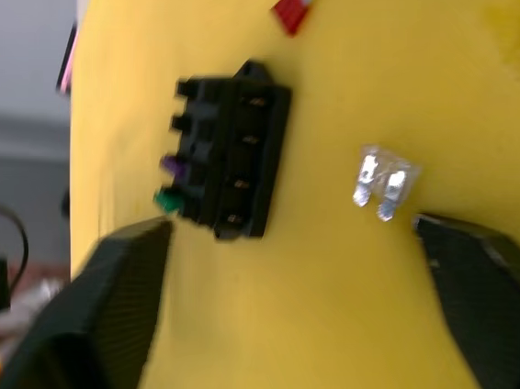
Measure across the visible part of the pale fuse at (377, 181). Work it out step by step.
True span ~ 1.6 cm
Edges: (359, 171), (405, 196)
Apparent span = sqrt((405 - 359)**2 + (196 - 171)**2) = 52 px
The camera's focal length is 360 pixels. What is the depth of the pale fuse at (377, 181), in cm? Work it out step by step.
Distance from the camera = focal length * true span / apparent span = 360 * 1.6 / 52 = 11.1 cm
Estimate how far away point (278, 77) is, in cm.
15.3
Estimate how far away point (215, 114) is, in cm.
13.9
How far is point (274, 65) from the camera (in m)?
0.156
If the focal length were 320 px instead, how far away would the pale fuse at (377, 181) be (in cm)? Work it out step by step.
Distance from the camera = focal length * true span / apparent span = 320 * 1.6 / 52 = 9.8 cm
